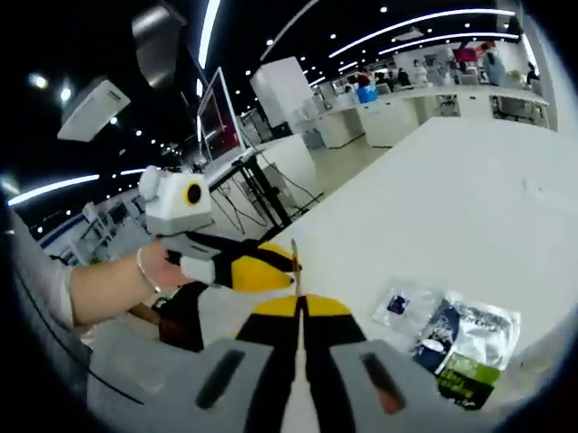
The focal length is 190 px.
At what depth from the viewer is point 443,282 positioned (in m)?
0.165

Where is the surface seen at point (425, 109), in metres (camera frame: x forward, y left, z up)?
(2.071, -1.913, 1.543)

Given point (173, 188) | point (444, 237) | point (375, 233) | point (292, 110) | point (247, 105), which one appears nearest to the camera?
point (173, 188)

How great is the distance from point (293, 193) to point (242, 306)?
5.786ft

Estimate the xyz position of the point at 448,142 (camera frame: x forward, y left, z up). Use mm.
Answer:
(417, -458, 211)

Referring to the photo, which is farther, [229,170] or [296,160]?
[296,160]

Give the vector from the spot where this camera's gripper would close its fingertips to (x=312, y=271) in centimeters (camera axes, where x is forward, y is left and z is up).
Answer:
(16.2, -0.9, -4.1)

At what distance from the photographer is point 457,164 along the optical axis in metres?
0.320

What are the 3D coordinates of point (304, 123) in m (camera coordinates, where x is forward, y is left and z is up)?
(3.898, -0.129, 1.974)

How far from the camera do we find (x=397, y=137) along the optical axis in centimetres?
222.4

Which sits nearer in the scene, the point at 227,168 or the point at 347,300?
the point at 347,300

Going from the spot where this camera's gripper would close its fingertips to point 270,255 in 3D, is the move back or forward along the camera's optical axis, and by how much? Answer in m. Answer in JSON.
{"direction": "forward", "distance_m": 0.056}

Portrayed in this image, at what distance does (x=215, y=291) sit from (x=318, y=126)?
3.752 meters

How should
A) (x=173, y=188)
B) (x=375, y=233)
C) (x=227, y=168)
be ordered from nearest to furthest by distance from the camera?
(x=173, y=188) → (x=375, y=233) → (x=227, y=168)

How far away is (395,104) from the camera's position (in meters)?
1.920

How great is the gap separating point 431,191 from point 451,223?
0.101m

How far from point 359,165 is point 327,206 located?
7.177 feet

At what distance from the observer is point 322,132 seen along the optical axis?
3.528 meters

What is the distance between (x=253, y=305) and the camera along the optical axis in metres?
0.277

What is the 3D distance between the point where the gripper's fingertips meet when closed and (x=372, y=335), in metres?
0.112

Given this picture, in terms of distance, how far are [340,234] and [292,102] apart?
429.1 cm

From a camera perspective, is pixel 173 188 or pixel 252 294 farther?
pixel 252 294

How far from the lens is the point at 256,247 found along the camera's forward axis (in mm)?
185

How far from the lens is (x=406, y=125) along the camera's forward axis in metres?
1.996

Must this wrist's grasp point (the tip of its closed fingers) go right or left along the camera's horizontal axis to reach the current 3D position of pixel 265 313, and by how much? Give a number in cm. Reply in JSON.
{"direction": "left", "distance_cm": 2.8}

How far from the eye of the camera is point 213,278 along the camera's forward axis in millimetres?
146
